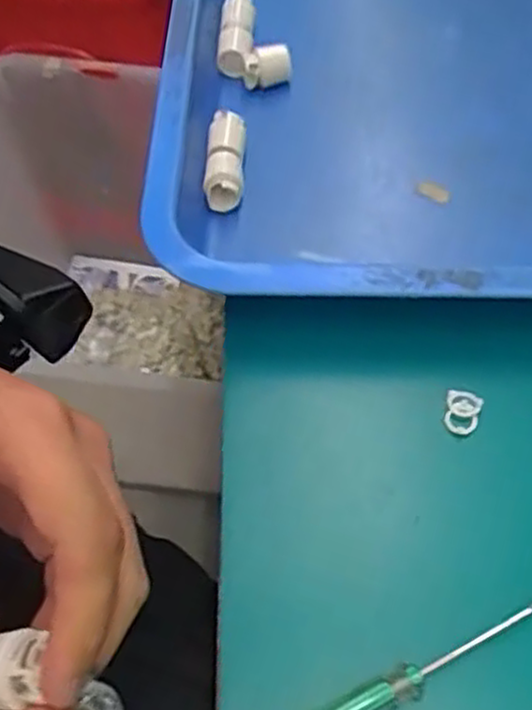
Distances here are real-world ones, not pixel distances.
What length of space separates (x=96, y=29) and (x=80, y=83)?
0.077m

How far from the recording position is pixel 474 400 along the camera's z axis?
13.61 inches

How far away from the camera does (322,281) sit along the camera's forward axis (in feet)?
1.151

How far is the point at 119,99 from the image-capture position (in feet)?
3.478

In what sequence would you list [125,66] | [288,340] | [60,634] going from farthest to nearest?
1. [125,66]
2. [288,340]
3. [60,634]

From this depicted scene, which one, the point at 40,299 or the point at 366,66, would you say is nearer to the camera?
the point at 40,299

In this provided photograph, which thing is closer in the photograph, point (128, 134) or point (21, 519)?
point (21, 519)

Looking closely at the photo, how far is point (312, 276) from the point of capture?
0.352m

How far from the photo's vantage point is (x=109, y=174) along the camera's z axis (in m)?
1.136

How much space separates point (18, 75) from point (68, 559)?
1.012m

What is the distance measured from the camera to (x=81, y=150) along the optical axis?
1123mm

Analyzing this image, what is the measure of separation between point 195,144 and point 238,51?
7.8 centimetres

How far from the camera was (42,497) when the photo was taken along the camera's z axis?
0.652 ft

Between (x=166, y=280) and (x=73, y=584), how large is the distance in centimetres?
114.0

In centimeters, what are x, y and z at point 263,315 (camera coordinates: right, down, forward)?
(-0.1, -1.9, 38.7)

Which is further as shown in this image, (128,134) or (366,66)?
(128,134)

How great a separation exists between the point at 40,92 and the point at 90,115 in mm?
70

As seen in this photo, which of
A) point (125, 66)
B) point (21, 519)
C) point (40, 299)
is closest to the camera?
point (21, 519)

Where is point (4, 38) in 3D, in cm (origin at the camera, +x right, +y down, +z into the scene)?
(-35.5, -42.5, 109.4)

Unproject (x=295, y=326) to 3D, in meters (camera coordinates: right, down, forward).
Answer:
(0.015, -0.014, 0.390)

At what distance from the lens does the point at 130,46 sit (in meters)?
1.057

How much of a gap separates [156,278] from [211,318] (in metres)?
0.176

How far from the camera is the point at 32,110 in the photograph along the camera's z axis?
1101 mm
